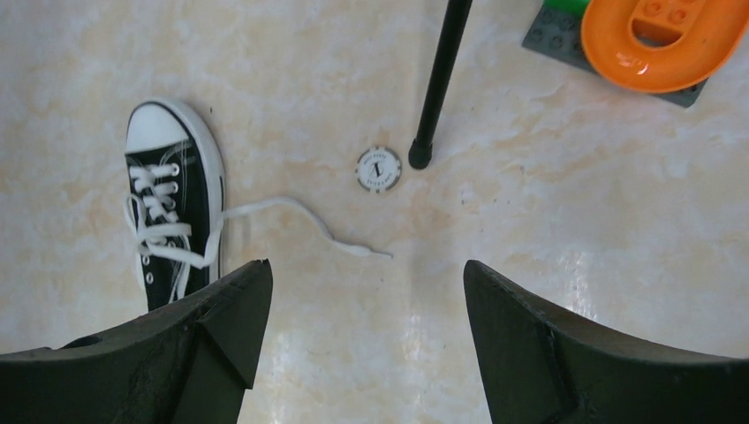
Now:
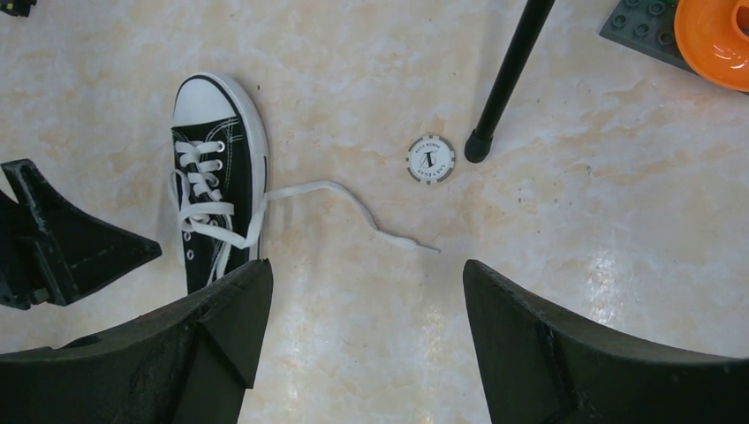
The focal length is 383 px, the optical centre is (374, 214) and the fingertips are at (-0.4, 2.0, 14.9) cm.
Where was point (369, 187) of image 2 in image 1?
[323, 199]
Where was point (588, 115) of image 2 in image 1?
[518, 119]
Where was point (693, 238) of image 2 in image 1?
[617, 225]
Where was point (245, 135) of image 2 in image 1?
[200, 157]
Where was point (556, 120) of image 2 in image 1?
[490, 126]
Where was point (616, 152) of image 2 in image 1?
[544, 152]
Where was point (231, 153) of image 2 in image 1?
[186, 175]
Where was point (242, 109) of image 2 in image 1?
[195, 132]
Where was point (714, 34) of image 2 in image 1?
[617, 44]
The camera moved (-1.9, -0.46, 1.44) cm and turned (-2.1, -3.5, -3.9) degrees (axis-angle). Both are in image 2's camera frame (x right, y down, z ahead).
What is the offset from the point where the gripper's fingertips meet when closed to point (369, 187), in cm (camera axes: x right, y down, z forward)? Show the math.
Match in image 1: (323, 199)
Lens distortion: small
With the camera's turn undone = (323, 199) rotated by (2.1, 3.5, 3.9) degrees = (348, 182)
Parallax in x = 348 - 369 = -21 px
Pixels from centre = 348 - 374 = -26 px
Depth = (focal length * move right - pixels from centre * move ahead) / parallax = (383 * (-1.9) - (-26) * 1.44) / (-21) = (-727.7 - (-37.44)) / (-21) = -690.26 / (-21) = 32.9 cm
Right of the camera = (x - centre x) * depth / focal length = (369 - 374) * 32.9 / 383 = -0.4 cm
Down from the camera = (y - centre y) * depth / focal length = (187 - 214) * 32.9 / 383 = -2.3 cm
Offset = (right, down, depth) - fingertips = (-0.4, -2.3, 32.9) - (-0.4, 2.0, 14.9) = (0.0, -4.3, 18.0) cm
Between the fingers? no
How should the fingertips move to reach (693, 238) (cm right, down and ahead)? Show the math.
Match in image 1: (617, 225)
Lens distortion: small
With the camera's turn undone = (617, 225) rotated by (2.1, 3.5, 3.9) degrees = (650, 229)
Parallax in x = 650 - 693 = -43 px
Pixels from centre = 650 - 374 = 276 px
Depth = (focal length * move right - pixels from centre * move ahead) / parallax = (383 * (-1.9) - 276 * 1.44) / (-43) = (-727.7 - 397.44) / (-43) = -1125.14 / (-43) = 26.2 cm
Right of the camera ~ 22.2 cm
Down from the camera ~ 1.6 cm
Offset = (right, down, depth) - fingertips = (22.2, 1.6, 26.2) - (-0.4, 2.0, 14.9) = (22.6, -0.4, 11.3) cm
Between the fingers? no
